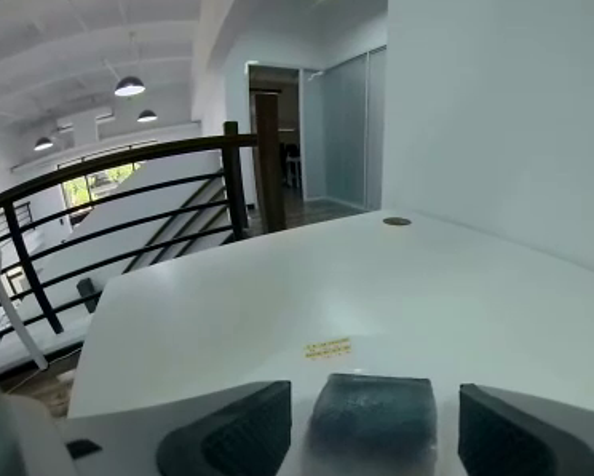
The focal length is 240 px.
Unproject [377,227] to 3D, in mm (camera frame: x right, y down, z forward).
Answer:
(145, -21, 425)

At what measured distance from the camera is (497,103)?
30.1 cm

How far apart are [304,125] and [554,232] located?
198.05 inches

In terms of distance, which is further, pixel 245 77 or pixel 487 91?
pixel 245 77

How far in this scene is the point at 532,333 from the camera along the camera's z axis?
0.413 feet

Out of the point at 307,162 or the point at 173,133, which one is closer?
the point at 307,162

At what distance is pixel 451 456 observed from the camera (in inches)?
3.00

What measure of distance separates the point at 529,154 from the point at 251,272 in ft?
1.51

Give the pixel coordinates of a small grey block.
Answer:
[369, 448]

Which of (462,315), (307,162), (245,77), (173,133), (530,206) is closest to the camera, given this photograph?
(462,315)

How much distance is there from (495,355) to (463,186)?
0.39m

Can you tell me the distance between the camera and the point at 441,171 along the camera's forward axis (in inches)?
17.35

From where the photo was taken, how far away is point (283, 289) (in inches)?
9.85

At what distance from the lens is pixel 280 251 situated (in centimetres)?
35.5

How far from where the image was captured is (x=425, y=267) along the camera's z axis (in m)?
0.26

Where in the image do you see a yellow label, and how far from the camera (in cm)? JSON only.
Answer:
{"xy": [329, 350], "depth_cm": 15.8}

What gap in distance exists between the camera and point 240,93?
406.4cm

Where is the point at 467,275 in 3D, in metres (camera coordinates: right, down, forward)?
(0.195, 0.041, 0.230)

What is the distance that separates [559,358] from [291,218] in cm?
399.8
